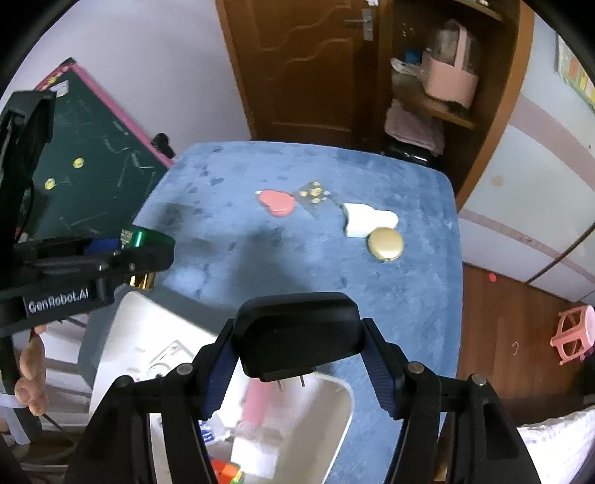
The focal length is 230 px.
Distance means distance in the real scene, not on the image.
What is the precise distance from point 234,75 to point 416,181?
4.262ft

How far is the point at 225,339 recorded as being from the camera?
95mm

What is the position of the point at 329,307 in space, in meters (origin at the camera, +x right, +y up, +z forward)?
(0.013, -0.020, 0.103)

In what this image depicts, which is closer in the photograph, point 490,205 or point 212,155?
point 212,155

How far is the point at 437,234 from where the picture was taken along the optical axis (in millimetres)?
326

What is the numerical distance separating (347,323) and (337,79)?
1.301 m

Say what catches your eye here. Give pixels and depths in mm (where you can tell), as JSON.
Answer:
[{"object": "pink stool", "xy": [572, 334]}, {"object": "green chalkboard", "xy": [85, 178]}, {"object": "black plug adapter", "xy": [296, 335], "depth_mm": 99}]

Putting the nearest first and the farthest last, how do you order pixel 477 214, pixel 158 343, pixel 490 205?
pixel 158 343 → pixel 490 205 → pixel 477 214

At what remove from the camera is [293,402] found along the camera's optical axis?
245 mm

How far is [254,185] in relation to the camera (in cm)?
41.0

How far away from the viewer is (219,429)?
23.1 centimetres

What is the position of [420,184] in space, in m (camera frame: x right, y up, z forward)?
(0.226, 0.150, 0.377)

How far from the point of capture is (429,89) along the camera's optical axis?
1.625 ft

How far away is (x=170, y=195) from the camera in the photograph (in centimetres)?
43.4

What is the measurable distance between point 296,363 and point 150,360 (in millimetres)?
313

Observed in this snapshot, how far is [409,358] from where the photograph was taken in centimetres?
25.2

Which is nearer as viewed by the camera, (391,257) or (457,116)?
(391,257)

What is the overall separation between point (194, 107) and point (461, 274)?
1255mm
